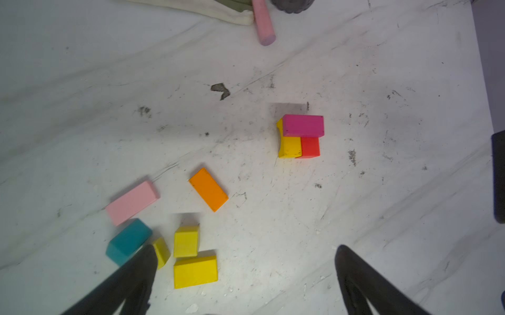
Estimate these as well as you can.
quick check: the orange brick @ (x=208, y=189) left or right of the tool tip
left
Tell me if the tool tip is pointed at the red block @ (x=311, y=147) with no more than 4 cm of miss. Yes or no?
No.
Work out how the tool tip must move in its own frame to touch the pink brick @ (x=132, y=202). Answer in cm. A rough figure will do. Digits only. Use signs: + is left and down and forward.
15, 7, 13
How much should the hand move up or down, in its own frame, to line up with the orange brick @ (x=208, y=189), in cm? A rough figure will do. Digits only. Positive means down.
7
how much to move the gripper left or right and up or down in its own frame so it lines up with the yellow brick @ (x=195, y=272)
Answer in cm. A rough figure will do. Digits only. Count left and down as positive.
7, 16
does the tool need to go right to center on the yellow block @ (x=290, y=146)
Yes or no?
Yes.
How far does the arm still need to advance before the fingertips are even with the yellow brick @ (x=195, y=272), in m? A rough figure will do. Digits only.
0.09
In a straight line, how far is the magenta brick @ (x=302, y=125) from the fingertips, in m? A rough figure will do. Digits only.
0.21
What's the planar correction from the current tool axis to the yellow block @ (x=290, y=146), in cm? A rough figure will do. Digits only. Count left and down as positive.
-7, 2
